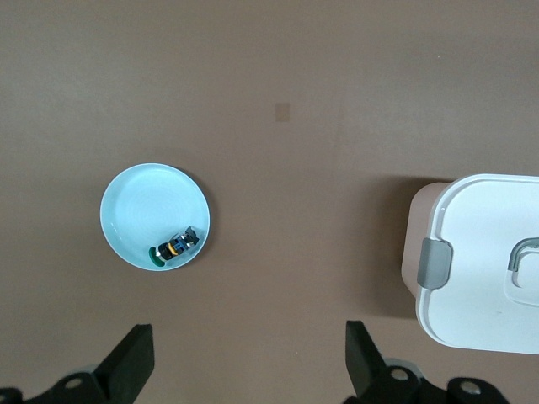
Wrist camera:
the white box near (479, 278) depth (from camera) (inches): 16.5
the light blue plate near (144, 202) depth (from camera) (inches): 21.8
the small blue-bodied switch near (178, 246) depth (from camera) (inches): 20.9
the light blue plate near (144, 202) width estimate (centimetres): 18.5
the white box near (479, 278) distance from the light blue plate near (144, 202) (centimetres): 51.4
